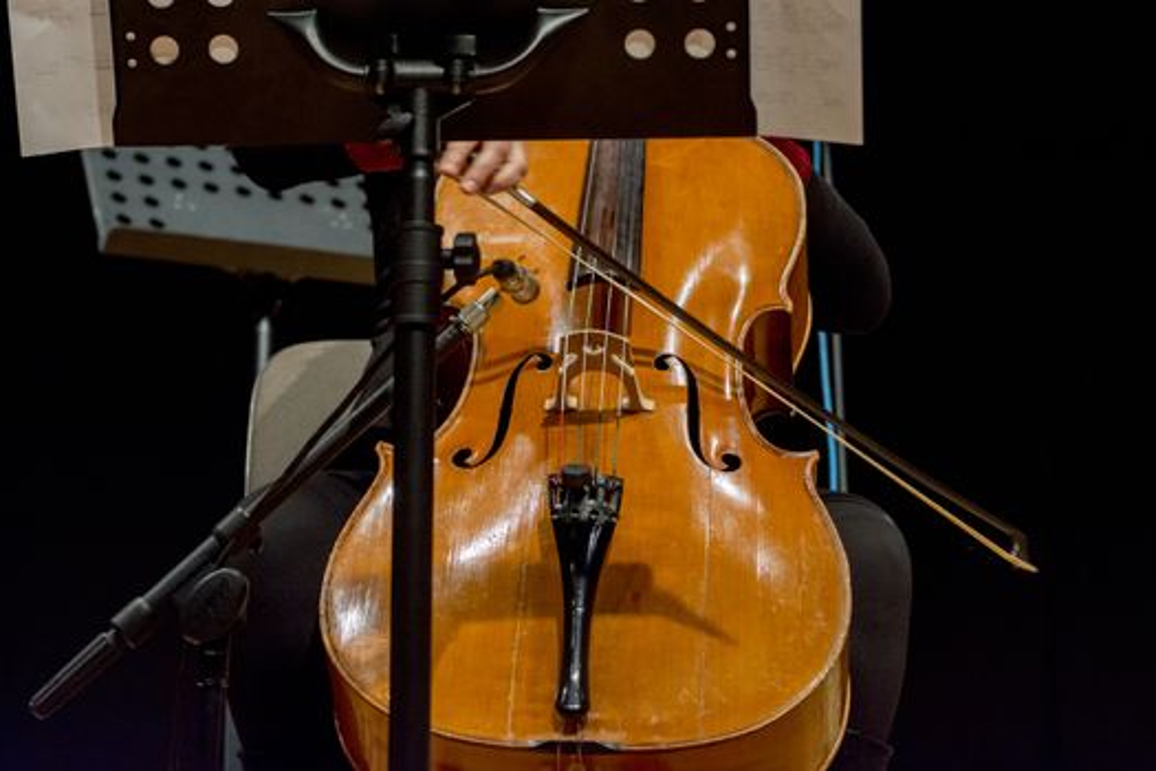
Which is the more distant of the chair and the spot at pixel x=707, y=584? Format: JSON
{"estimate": "chair"}
How much further away from here is the spot at pixel x=637, y=172 than the spot at pixel x=813, y=71? Answer in m. No need to be exact. Format: JSON
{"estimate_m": 0.4}
Give me the depth of the spot at pixel x=912, y=287. Answer in m. No need to be exact. Format: JSON
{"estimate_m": 2.7}
The chair at x=296, y=402 is how far from the spot at pixel x=637, y=172? Answer in m. No need to be exact. Format: JSON
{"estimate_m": 0.4}
Roughly how far is the spot at pixel x=707, y=584 from the spot at pixel x=813, y=71 in the actual scene? Answer in m. No need to be exact. Format: JSON
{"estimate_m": 0.4}
